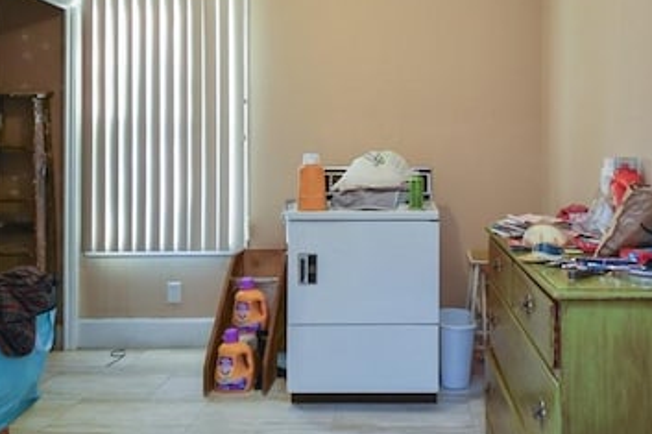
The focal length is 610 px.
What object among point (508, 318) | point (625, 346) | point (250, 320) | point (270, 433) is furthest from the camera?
point (250, 320)

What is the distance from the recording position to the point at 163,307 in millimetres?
3889

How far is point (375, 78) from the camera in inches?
141

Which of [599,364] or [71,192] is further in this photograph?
[71,192]

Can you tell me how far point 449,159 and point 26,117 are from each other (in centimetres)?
251

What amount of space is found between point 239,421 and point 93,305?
1.51m

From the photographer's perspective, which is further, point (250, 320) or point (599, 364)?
point (250, 320)

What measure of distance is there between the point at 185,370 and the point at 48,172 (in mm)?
1427

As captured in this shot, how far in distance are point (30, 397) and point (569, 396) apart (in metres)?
2.68

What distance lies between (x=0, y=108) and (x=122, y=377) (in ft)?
5.80

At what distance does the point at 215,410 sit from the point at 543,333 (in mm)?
1998

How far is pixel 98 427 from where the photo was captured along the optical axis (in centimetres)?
288

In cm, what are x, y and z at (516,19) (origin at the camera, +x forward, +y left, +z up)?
(344, -113, 118)

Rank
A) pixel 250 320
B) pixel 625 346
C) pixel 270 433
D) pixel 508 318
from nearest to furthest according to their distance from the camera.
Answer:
pixel 625 346
pixel 508 318
pixel 270 433
pixel 250 320

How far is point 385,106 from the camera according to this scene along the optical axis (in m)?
3.60

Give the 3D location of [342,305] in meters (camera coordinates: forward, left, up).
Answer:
(2.83, -0.09, -0.40)

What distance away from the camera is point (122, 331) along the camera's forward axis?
3912mm

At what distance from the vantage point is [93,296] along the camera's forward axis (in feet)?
12.9

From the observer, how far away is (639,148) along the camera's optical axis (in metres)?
1.94

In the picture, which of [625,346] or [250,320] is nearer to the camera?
[625,346]

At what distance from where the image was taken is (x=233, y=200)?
375 centimetres

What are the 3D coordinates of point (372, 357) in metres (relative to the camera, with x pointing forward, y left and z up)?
(2.85, -0.22, -0.63)

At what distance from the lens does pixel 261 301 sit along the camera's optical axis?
3.43m
